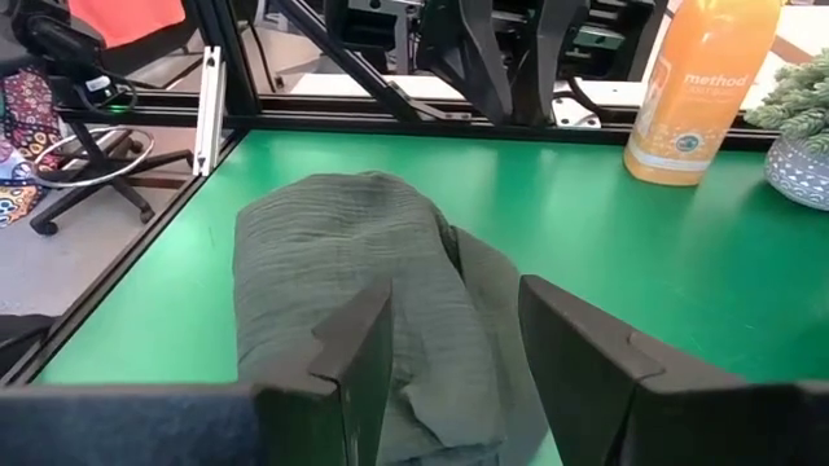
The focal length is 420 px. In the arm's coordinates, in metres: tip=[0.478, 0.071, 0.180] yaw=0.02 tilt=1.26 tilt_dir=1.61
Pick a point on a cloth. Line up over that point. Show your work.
Cloth: at (341, 231)
Where the gripper would land: below the image
Error right in the image ~ -0.062 m
Error up in the image ~ 0.148 m
Image right, in the arm's axes = (cos(yaw), sin(yaw)) = (cos(0.02), sin(0.02)) = (1.000, 0.020)
Image up, in the arm's axes = (-sin(yaw), cos(yaw)) = (-0.020, 1.000)
Move = error right * image right + error up * image up = -0.062 * (1.000, 0.020) + 0.148 * (-0.020, 1.000) = (-0.065, 0.147) m
New position = tip + move = (0.478, 0.071) + (-0.065, 0.147) = (0.413, 0.218) m
Distance to move = sqrt((-0.065)**2 + 0.147**2) = 0.161 m
Lined up already (within 0.02 m)? 0.161 >= 0.02, so no
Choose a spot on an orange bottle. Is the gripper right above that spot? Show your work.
Orange bottle: at (723, 30)
Where the gripper would land: below the image
Error right in the image ~ 0.241 m
Error up in the image ~ 0.295 m
Image right, in the arm's axes = (cos(yaw), sin(yaw)) = (cos(0.02), sin(0.02)) = (1.000, 0.020)
Image up, in the arm's axes = (-sin(yaw), cos(yaw)) = (-0.020, 1.000)
Move = error right * image right + error up * image up = 0.241 * (1.000, 0.020) + 0.295 * (-0.020, 1.000) = (0.235, 0.300) m
New position = tip + move = (0.478, 0.071) + (0.235, 0.300) = (0.713, 0.371) m
Distance to move = sqrt(0.235**2 + 0.300**2) = 0.381 m
Lined up (within 0.02 m)? 0.381 >= 0.02, so no
